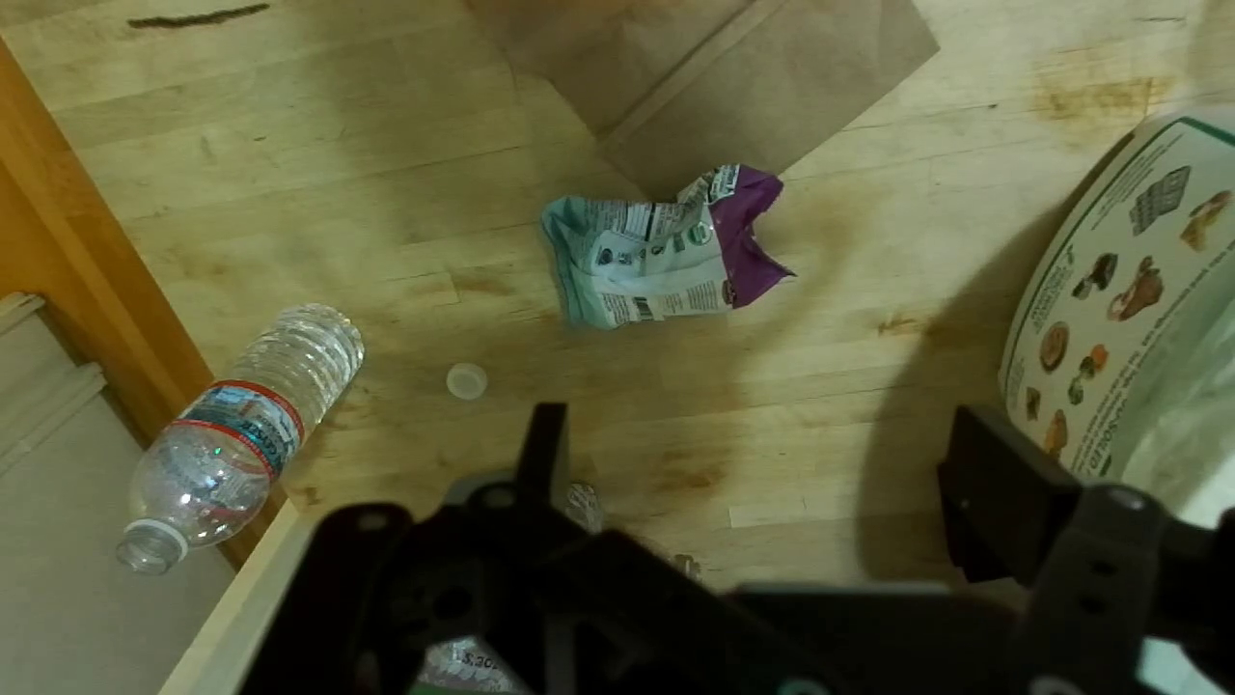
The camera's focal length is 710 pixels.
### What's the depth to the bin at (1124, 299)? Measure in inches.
It's about 13 inches away.

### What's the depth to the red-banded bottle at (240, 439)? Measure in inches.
It's about 14 inches away.

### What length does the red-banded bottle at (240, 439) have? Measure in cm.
19 centimetres or so.

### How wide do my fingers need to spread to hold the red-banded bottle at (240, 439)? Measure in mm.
Probably around 59 millimetres.

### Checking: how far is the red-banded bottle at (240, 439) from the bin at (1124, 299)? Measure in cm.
They're about 44 centimetres apart.

